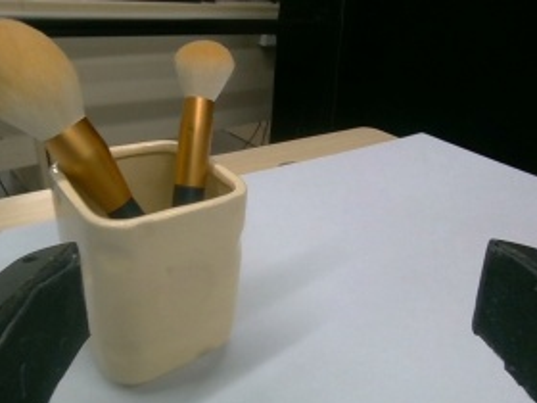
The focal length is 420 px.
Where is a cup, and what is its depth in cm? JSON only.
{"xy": [160, 258], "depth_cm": 18.6}
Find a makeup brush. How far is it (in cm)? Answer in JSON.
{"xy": [22, 71], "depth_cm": 17.1}
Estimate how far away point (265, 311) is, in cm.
29.0
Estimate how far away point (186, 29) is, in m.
1.109
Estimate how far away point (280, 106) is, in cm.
146.3
